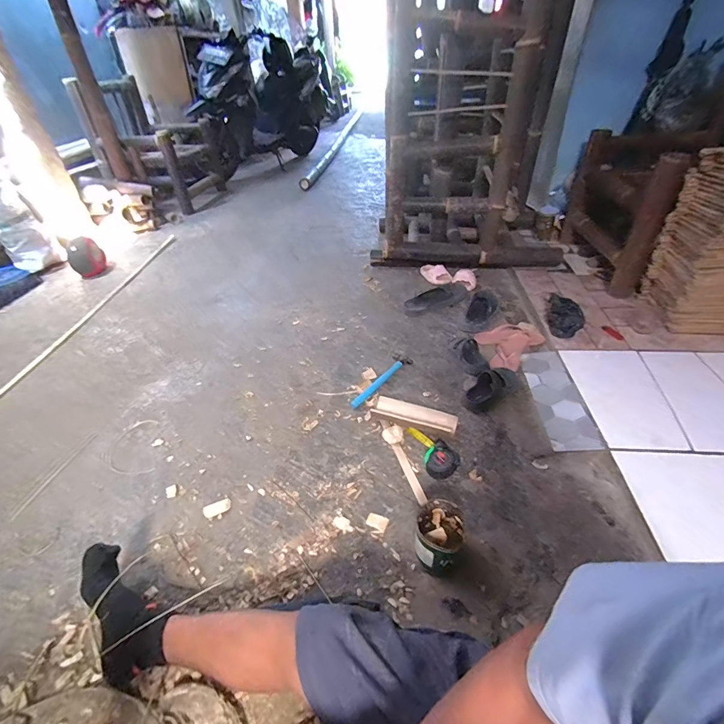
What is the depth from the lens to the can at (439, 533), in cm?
79.3
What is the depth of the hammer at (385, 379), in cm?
123.5
